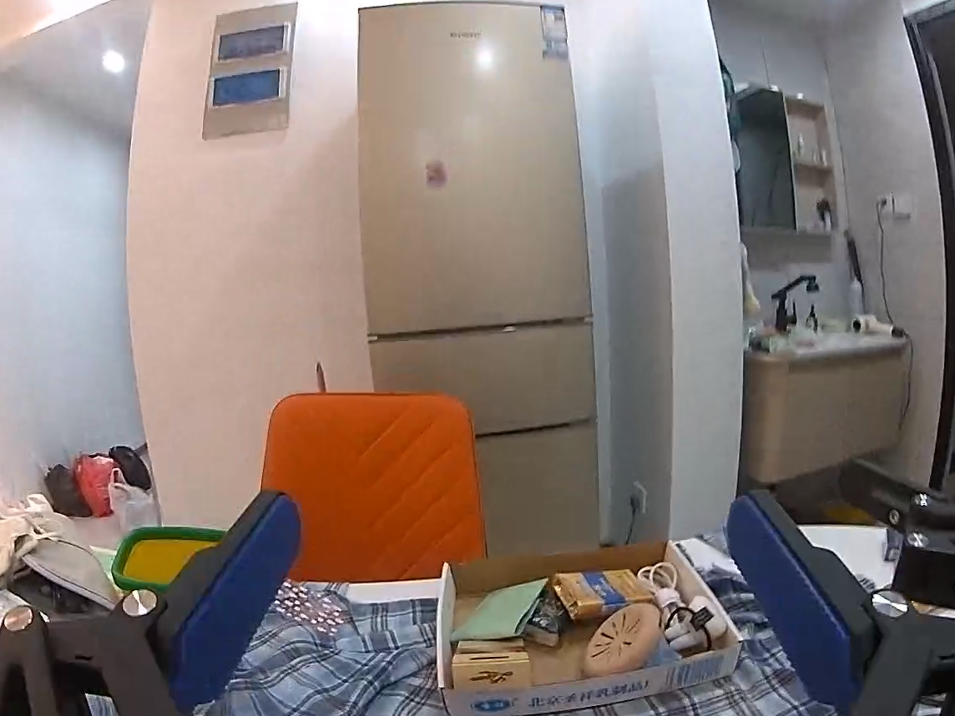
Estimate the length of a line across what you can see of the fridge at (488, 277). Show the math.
Actual size: about 51.6 cm
Endpoints: (365, 285), (588, 271)
Size in pixels = sqrt((588 - 365)^2 + (285 - 271)^2) = 223 px
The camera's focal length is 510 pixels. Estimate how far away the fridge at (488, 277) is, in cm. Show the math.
Depth = focal length * actual size / size in pixels = 510 * 51.6 / 223 = 118.0 cm
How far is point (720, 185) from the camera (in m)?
1.33
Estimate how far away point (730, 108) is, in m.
1.39
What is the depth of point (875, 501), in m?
0.15
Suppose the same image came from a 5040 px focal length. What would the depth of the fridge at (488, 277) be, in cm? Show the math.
Depth = focal length * actual size / size in pixels = 5040 * 51.6 / 223 = 1166.2 cm
